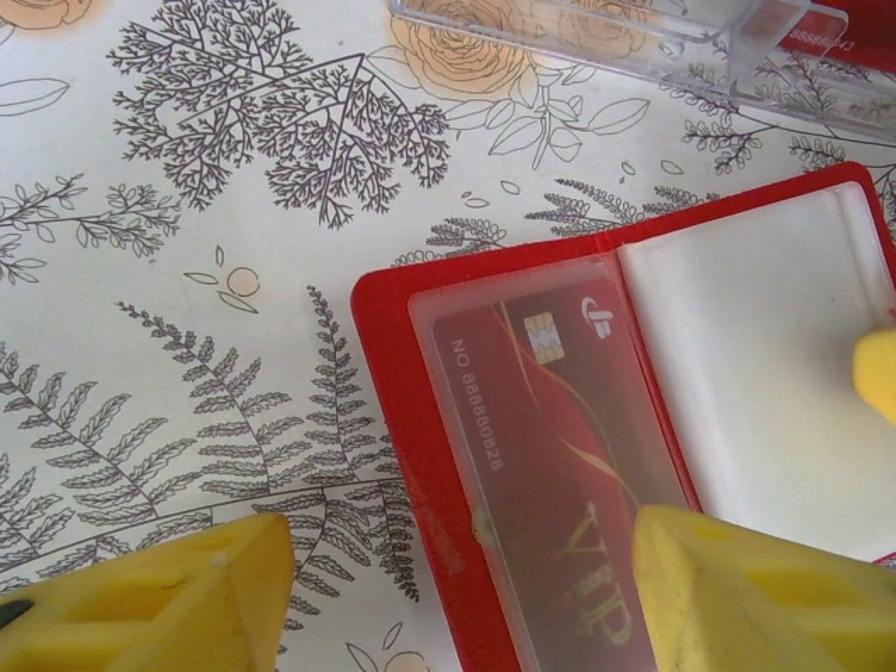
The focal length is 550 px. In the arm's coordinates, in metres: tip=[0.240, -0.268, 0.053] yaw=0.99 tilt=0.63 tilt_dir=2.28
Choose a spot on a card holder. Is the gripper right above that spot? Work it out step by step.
Card holder: pixel (399, 422)
Spot straight below the gripper: (439, 512)
Error right in the image ~ -0.009 m
Error up in the image ~ 0.019 m
Image right, in the arm's axes = (cos(yaw), sin(yaw)) = (cos(0.99), sin(0.99)) = (0.549, 0.836)
Image up, in the arm's axes = (-sin(yaw), cos(yaw)) = (-0.836, 0.549)
Move = error right * image right + error up * image up = -0.009 * (0.549, 0.836) + 0.019 * (-0.836, 0.549) = (-0.021, 0.003) m
Target = tip + move = (0.240, -0.268) + (-0.021, 0.003) = (0.219, -0.265) m
Length of the move = sqrt((-0.021)**2 + 0.003**2) = 0.021 m
Lined up (within 0.02 m)? 0.021 >= 0.02, so no
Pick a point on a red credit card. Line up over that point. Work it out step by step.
Red credit card: pixel (560, 464)
Spot straight below the gripper: (439, 512)
Error right in the image ~ 0.028 m
Error up in the image ~ 0.010 m
Image right, in the arm's axes = (cos(yaw), sin(yaw)) = (cos(0.99), sin(0.99)) = (0.549, 0.836)
Image up, in the arm's axes = (-sin(yaw), cos(yaw)) = (-0.836, 0.549)
Move = error right * image right + error up * image up = 0.028 * (0.549, 0.836) + 0.010 * (-0.836, 0.549) = (0.007, 0.029) m
Target = tip + move = (0.240, -0.268) + (0.007, 0.029) = (0.247, -0.239) m
Length of the move = sqrt(0.007**2 + 0.029**2) = 0.030 m
Already lined up (within 0.02 m)? 0.030 >= 0.02, so no
